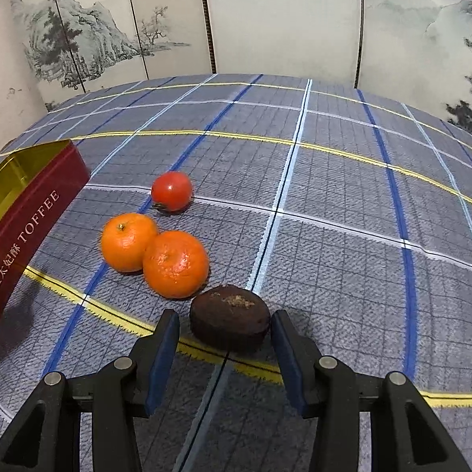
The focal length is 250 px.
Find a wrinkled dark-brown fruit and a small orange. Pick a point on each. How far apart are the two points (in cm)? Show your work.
Wrinkled dark-brown fruit: at (229, 318), depth ~ 10.7 cm
Small orange: at (175, 258), depth ~ 12.6 cm
Difference in the image plane ~ 3.8 cm
Depth difference = 12.6 - 10.7 = 1.9 cm
Distance = sqrt(difference in the image plane**2 + depth difference**2) = sqrt(3.8**2 + 1.9**2) = 4.2 cm
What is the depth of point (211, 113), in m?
0.295
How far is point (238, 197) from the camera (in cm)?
19.0
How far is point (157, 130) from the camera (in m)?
0.281
